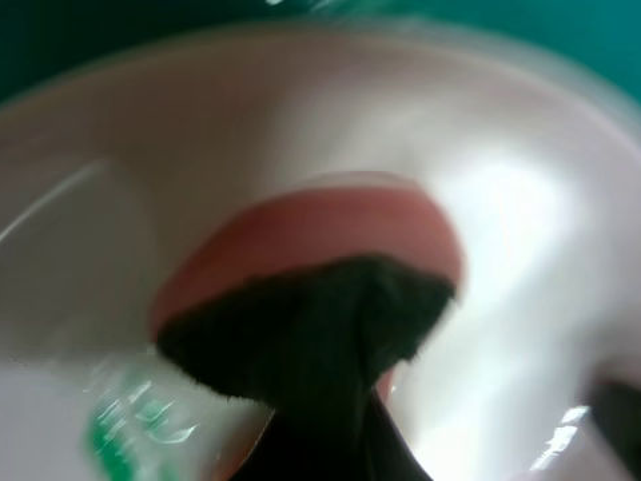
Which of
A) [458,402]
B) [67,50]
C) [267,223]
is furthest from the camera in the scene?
[458,402]

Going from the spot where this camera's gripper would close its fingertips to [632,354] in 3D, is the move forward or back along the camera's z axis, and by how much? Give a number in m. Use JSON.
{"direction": "forward", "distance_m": 0.026}

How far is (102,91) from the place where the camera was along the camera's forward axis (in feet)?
0.237

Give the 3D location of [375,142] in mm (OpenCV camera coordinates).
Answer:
(11, -19, 86)

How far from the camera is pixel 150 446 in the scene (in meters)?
0.103

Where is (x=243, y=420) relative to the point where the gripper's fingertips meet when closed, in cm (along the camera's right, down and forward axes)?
(-2.0, 0.9, 1.0)

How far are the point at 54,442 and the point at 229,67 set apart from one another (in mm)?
89

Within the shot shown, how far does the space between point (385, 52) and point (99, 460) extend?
10.8cm

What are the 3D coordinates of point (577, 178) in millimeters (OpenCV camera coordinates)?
(58, -14, 96)

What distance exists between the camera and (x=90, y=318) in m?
0.090

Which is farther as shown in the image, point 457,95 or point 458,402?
point 458,402

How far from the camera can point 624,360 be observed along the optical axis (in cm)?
12.1

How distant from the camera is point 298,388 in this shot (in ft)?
0.271

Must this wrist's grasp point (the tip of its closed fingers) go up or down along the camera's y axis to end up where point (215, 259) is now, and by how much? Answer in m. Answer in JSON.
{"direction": "up", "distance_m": 0.030}

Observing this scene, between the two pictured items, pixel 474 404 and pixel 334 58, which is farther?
pixel 474 404

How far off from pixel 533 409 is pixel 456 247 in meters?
0.062

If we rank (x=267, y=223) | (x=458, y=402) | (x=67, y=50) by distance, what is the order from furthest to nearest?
(x=458, y=402)
(x=267, y=223)
(x=67, y=50)

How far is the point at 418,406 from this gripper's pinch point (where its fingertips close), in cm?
3.4

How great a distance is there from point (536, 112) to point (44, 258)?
10.1 cm

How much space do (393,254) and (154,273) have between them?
0.166 ft

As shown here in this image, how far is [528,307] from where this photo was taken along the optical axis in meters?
0.109

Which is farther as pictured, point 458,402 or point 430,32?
point 458,402

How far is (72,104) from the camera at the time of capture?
7.2 cm

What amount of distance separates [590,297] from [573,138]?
4.5cm

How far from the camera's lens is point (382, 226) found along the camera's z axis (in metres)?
0.093

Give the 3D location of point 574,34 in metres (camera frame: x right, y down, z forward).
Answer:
(0.049, -0.040, 0.081)

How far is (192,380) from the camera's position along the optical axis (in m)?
0.099
